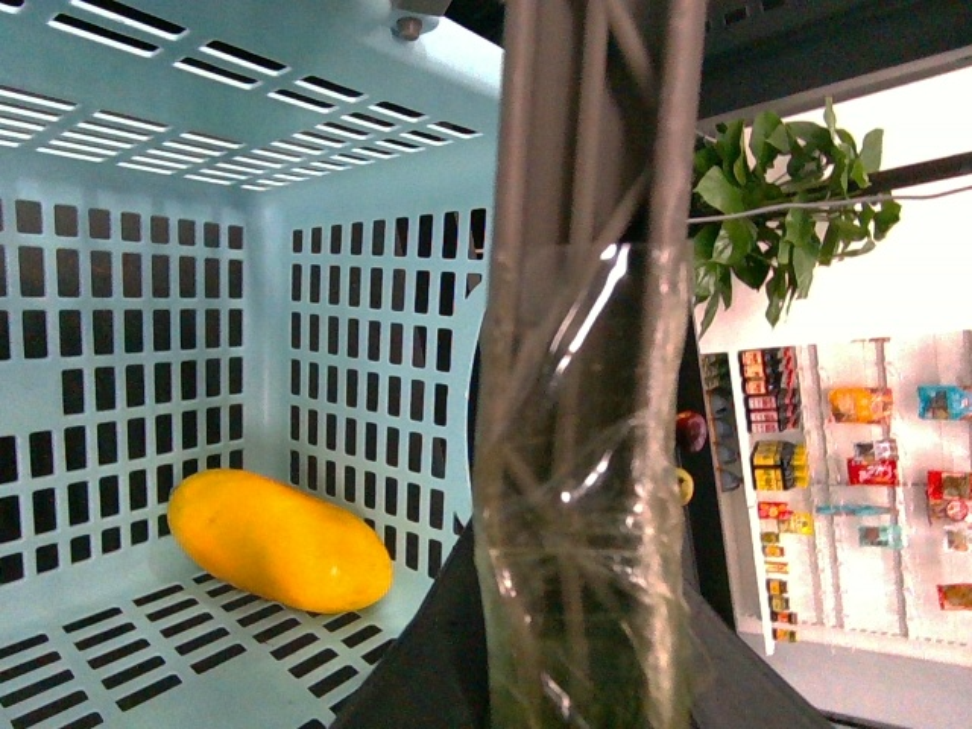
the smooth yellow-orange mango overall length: 0.124 meters
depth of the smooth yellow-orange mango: 0.300 meters
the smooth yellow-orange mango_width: 0.055 meters
